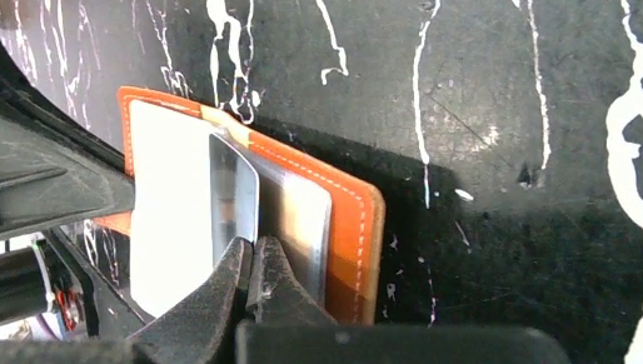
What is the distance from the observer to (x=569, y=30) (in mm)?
93

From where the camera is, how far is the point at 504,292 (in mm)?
113

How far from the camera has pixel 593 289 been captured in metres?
0.099

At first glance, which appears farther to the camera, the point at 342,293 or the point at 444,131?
the point at 342,293

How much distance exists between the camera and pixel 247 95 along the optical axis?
17.5 centimetres

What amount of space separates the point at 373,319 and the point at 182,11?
0.433 feet

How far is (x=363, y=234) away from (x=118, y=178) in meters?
0.139

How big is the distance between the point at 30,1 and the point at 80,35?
116 mm

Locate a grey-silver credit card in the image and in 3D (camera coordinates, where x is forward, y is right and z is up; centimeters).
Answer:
(233, 193), at (17.9, -3.0, -0.4)

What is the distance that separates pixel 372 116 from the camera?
133 millimetres

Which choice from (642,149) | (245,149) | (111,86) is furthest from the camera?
(111,86)

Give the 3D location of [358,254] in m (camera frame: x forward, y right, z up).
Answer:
(0.133, 0.009, -0.018)

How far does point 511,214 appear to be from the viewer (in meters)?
0.109

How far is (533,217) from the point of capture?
10.5 centimetres

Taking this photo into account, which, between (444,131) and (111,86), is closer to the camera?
(444,131)

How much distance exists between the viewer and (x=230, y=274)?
0.109 m

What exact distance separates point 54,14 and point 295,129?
0.831 feet

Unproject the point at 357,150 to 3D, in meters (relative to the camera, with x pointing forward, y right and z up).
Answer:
(0.140, 0.009, 0.008)
